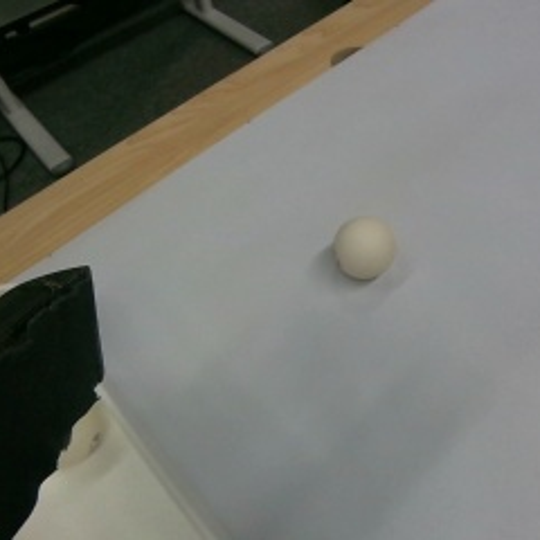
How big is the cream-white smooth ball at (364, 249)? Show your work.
Actual size ≈ 3.8 cm
Edge pixels: (364, 217), (364, 277)
Size in the image = 277 − 217 = 60 px
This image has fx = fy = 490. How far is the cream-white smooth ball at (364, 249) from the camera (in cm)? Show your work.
Distance from the camera = focal length × actual size ÷ size in the image = 490 × 3.8 ÷ 60 = 31.0 cm
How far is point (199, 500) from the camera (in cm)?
25.6
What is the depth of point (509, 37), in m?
0.471
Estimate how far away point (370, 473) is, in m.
0.256
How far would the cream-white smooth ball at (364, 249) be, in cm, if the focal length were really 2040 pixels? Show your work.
Distance from the camera = focal length × actual size ÷ size in the image = 2040 × 3.8 ÷ 60 = 129.2 cm
